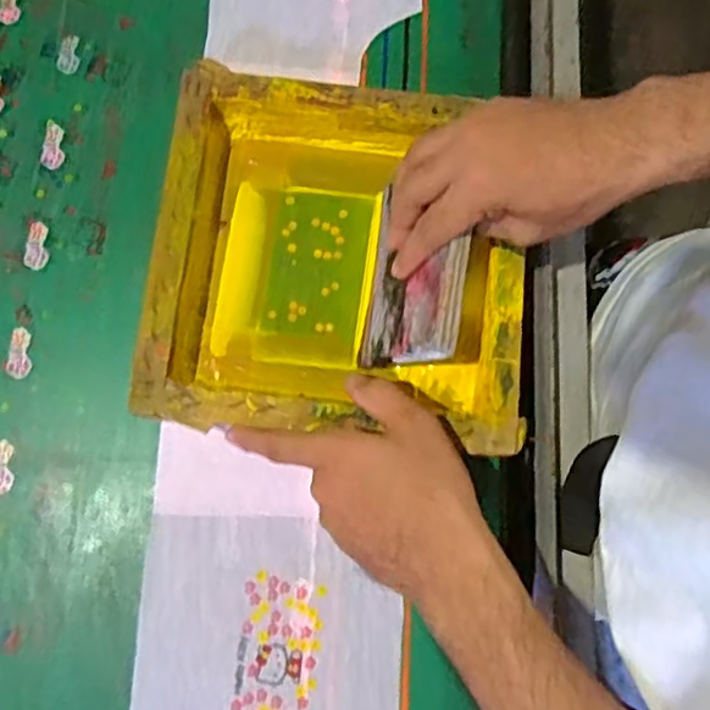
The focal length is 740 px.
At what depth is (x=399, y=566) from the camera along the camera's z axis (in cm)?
42.3

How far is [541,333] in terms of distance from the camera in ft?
1.712

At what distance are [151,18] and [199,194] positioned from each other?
18.5cm

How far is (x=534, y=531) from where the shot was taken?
20.16 inches

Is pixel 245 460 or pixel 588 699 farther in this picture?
pixel 245 460

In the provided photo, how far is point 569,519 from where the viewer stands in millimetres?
524

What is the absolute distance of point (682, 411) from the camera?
362mm

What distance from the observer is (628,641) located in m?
0.392

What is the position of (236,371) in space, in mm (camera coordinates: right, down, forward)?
(-83, 10, 516)

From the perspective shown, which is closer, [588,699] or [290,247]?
[588,699]

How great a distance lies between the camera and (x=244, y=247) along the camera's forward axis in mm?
535

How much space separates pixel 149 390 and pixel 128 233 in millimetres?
133

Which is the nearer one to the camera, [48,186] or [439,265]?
[439,265]

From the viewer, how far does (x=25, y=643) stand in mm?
495

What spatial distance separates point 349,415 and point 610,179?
21.2cm

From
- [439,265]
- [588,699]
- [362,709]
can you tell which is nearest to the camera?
[588,699]

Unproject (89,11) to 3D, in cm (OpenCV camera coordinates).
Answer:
(-21.2, -27.4, 56.4)

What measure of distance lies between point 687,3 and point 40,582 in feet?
6.108

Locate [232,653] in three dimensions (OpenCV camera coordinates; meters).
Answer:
(-0.079, 0.190, 0.496)

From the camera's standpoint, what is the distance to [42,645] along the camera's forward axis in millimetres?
496

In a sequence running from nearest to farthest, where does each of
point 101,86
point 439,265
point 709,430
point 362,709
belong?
point 709,430
point 439,265
point 362,709
point 101,86

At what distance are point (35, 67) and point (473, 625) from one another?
19.80 inches
